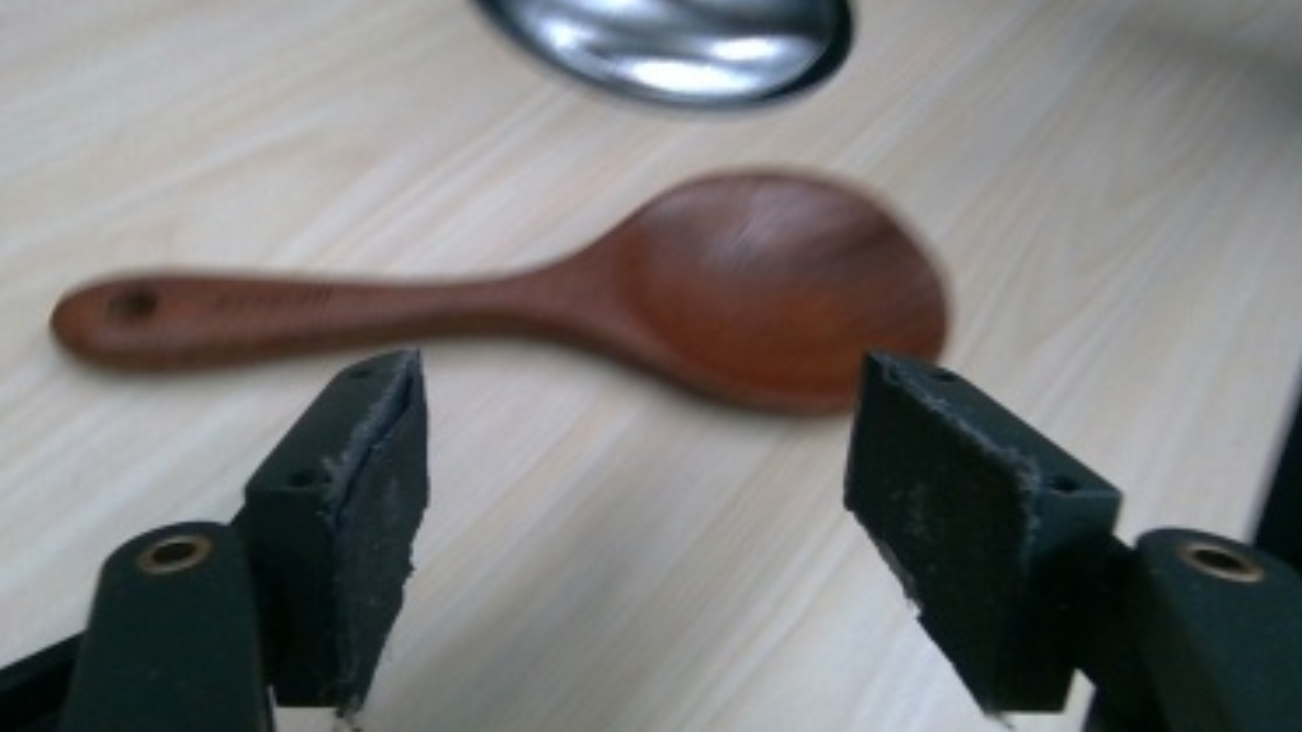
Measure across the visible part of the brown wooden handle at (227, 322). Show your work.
True size ≈ 9.9 cm
Edge pixels: (54, 322), (516, 322)
Apparent size = 516 - 54 = 462 px
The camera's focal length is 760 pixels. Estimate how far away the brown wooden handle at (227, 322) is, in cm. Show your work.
Distance from the camera = focal length * true size / apparent size = 760 * 9.9 / 462 = 16.3 cm
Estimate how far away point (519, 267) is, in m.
0.202
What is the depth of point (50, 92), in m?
0.205
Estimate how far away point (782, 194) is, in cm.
21.3
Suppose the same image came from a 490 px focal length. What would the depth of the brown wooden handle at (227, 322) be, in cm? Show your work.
Distance from the camera = focal length * true size / apparent size = 490 * 9.9 / 462 = 10.5 cm
